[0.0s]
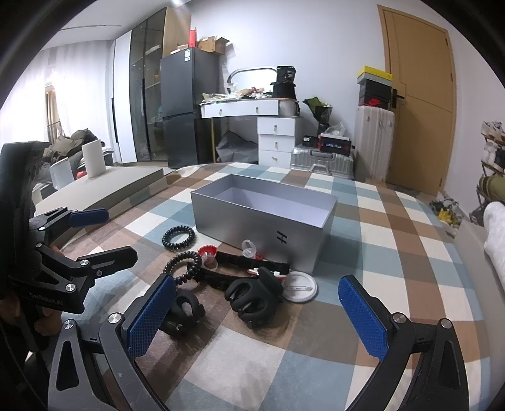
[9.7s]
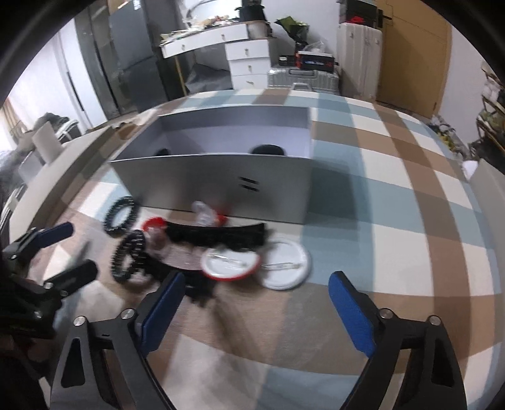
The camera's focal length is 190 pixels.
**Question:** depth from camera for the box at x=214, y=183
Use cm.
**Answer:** 14.3cm.

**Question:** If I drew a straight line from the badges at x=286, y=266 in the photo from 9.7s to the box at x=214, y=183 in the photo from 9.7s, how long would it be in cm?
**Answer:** 8.2cm.

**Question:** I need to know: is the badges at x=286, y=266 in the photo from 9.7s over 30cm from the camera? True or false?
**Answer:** False.

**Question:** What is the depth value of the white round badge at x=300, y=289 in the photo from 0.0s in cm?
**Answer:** 19.3cm.

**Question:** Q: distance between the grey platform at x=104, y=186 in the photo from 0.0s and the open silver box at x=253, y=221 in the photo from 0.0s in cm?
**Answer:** 40.6cm.

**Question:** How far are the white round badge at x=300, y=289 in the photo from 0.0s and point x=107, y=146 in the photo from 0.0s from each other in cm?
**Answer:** 361.7cm.

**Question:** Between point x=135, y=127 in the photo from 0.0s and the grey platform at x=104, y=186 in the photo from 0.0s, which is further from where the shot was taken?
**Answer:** Point x=135, y=127 in the photo from 0.0s.

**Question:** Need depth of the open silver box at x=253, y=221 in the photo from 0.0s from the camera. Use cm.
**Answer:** 22.2cm.

